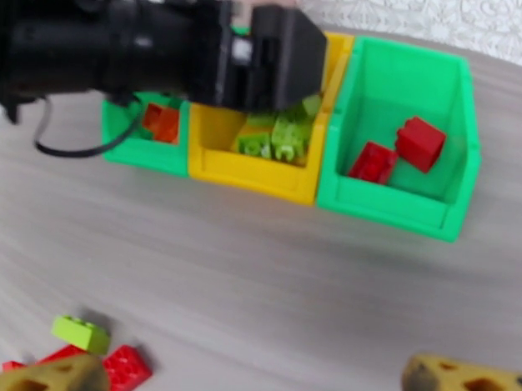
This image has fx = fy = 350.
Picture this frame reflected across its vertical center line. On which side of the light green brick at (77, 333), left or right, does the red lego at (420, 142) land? left
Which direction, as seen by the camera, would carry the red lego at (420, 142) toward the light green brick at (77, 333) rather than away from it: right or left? left
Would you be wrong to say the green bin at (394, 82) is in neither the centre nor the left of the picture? no
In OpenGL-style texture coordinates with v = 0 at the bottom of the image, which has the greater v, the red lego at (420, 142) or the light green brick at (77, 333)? the red lego
